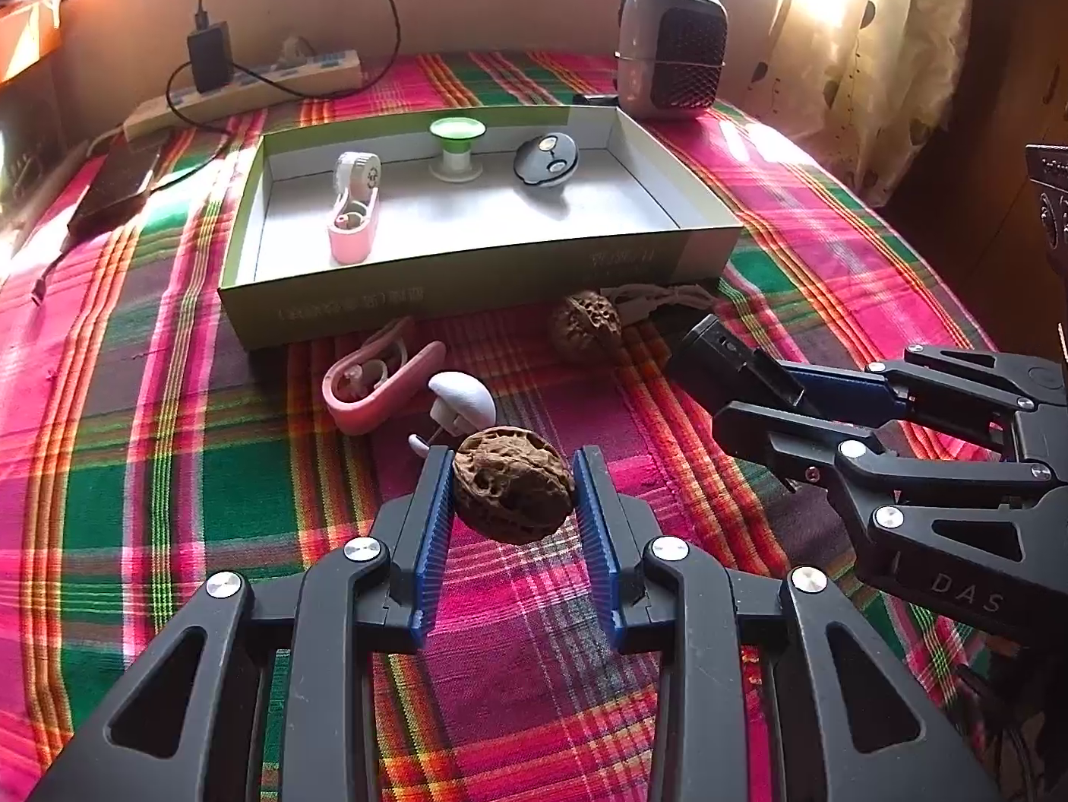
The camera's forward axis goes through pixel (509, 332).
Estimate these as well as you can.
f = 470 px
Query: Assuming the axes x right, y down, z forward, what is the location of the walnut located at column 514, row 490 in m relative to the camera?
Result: [0.000, 0.034, 0.102]
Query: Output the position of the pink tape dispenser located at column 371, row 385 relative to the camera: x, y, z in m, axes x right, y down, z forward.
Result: [-0.050, 0.016, 0.161]
